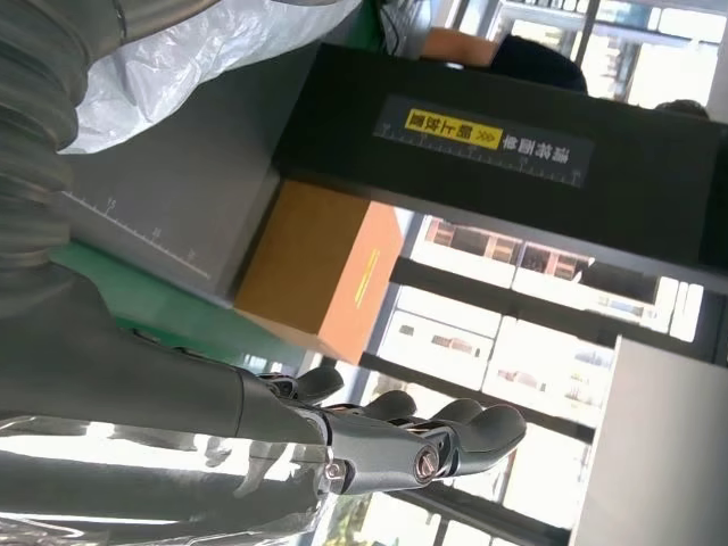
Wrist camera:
So how far away from us is the spot at pixel (713, 154) in this picture? around 39.5 cm
Say the depth of the spot at pixel (330, 66). around 48.9 cm
Of the spot at pixel (339, 135) and the spot at pixel (157, 214), which lies nearer to the camera? the spot at pixel (157, 214)
